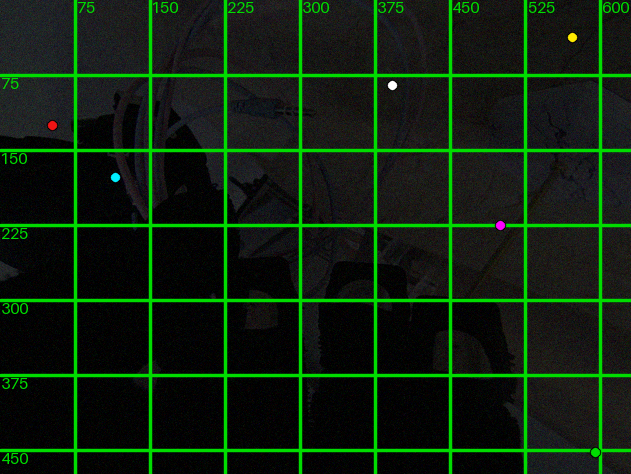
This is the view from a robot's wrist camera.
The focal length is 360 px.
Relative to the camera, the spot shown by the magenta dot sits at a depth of 378mm.
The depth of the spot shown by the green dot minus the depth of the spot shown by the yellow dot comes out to 230mm.
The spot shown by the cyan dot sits 137mm from the camera.
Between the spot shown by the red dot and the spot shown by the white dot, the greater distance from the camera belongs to the spot shown by the red dot.
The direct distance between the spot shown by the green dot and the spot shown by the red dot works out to 1689mm.
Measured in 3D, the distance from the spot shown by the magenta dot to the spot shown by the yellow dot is 227mm.
